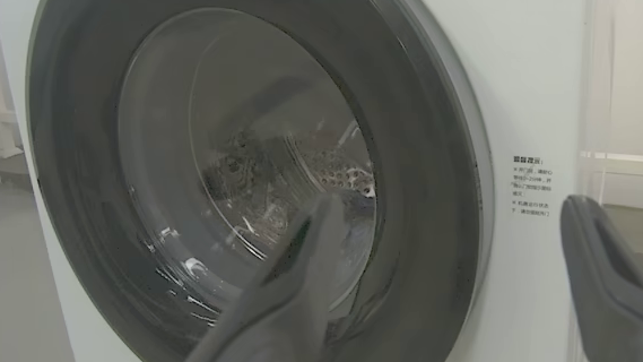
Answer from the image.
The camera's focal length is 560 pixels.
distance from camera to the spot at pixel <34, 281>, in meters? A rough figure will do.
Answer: Looks like 1.45 meters.
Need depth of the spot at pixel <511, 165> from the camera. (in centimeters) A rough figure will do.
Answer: Its depth is about 40 centimeters.
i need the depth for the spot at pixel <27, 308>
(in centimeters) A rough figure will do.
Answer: It's 133 centimeters away.
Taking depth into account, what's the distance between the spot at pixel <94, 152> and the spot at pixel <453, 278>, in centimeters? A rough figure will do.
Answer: About 40 centimeters apart.
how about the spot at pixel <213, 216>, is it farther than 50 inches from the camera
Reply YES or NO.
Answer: NO
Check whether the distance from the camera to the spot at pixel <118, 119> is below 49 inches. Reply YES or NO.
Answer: YES
